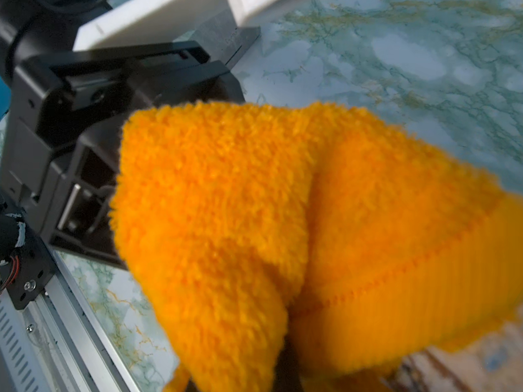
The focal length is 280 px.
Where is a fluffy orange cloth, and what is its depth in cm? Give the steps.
Position in the image: (299, 222)
Endpoints: (138, 280), (495, 180)
Span in pixels = sqrt((495 - 138)**2 + (280 - 180)**2) = 371 px
Physical span ~ 7.7 cm
Depth = focal length * physical span / span in pixels = 280 * 7.7 / 371 = 5.8 cm
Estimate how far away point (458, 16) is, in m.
0.326
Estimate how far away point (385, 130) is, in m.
0.063
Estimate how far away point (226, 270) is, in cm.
5.7
